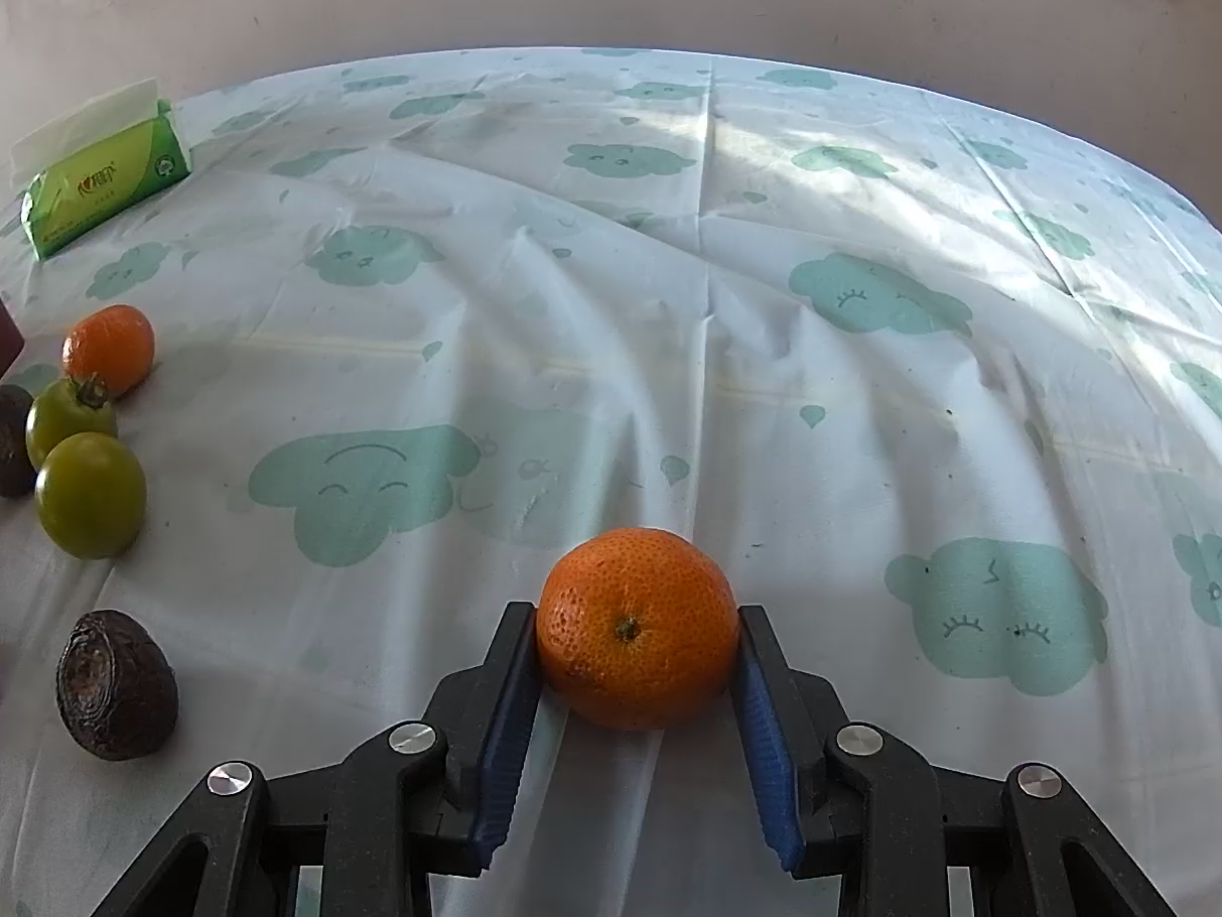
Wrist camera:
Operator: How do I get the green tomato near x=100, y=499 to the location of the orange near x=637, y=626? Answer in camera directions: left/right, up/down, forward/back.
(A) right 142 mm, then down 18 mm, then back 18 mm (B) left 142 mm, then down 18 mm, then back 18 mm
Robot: (A)
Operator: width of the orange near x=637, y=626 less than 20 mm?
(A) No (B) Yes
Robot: (A)
